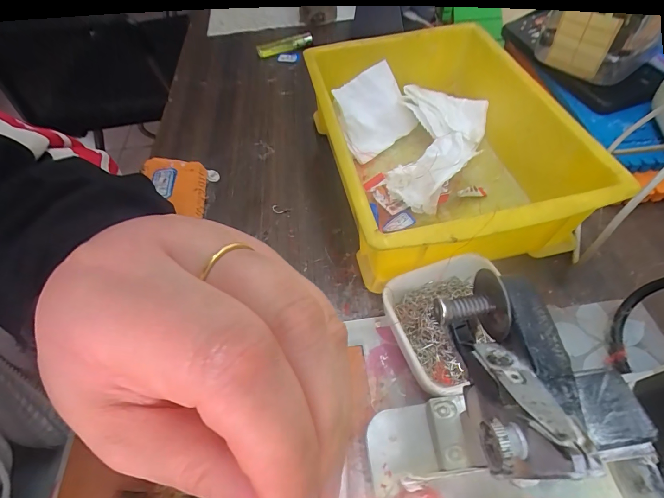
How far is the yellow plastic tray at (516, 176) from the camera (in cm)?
30.5
